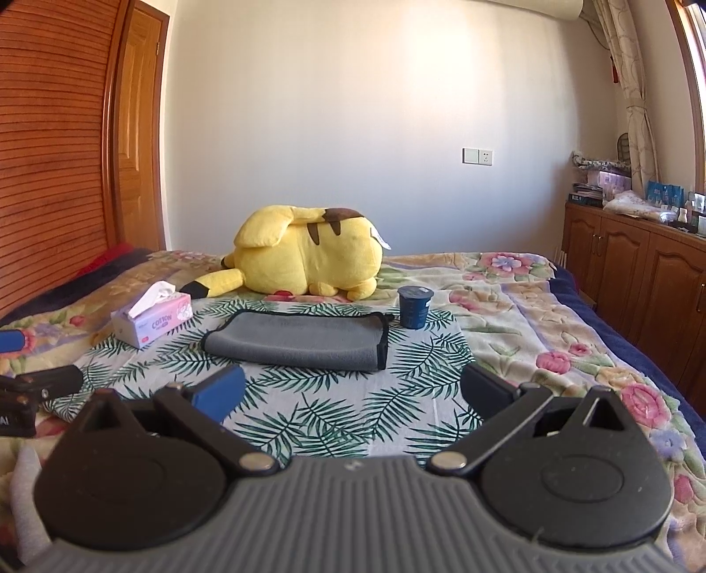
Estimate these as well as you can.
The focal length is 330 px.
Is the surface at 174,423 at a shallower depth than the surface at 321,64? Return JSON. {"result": true}
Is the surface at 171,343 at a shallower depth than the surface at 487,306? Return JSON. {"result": true}
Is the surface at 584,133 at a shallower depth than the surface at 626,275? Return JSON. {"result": false}
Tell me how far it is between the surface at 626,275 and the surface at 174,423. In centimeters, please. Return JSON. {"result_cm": 159.0}
